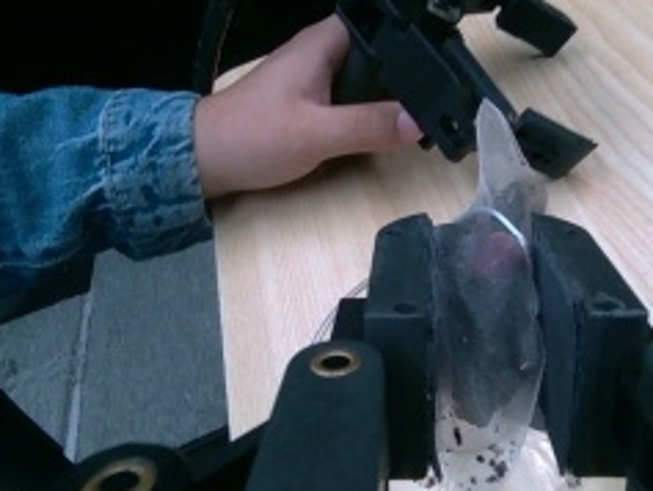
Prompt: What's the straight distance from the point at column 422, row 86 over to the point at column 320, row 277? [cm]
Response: 10.0 cm

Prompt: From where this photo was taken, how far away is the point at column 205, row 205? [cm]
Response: 32.6 cm

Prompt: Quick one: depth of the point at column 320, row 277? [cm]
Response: 28.4 cm

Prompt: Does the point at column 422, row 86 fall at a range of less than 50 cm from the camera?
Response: yes

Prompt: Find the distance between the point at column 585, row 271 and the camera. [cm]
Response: 7.9 cm

